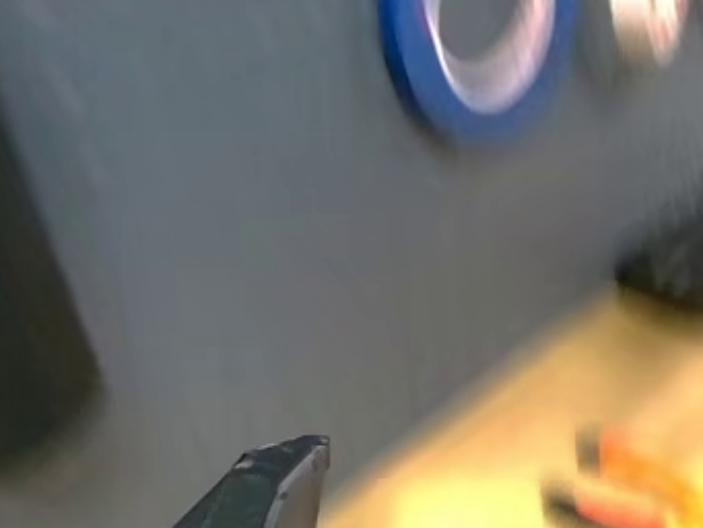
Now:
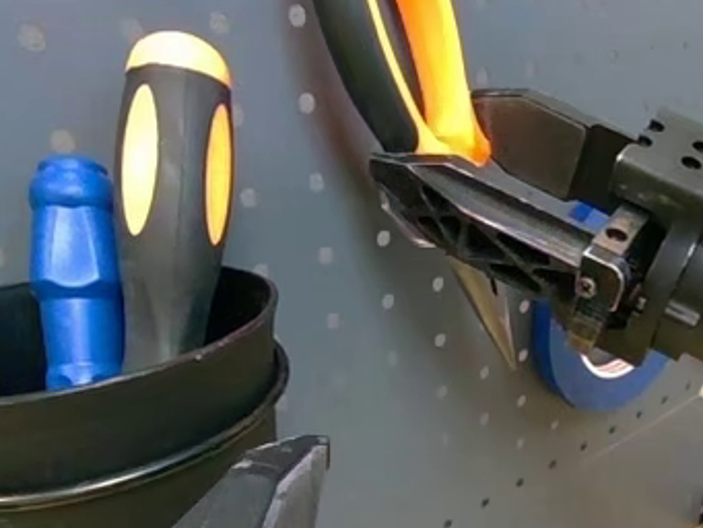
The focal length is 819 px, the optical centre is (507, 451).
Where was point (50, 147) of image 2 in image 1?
out of view
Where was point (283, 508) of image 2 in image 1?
on the gripper
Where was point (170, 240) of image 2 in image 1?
out of view
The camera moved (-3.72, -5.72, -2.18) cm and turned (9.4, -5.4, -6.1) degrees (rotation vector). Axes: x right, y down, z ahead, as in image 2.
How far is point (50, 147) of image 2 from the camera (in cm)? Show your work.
In image 1: out of view, so can't triangulate
Depth by eye ≈ 21.1 cm
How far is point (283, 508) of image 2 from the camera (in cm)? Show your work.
In image 1: it moves with the camera, so can't triangulate
Depth by eye ≈ 10.2 cm
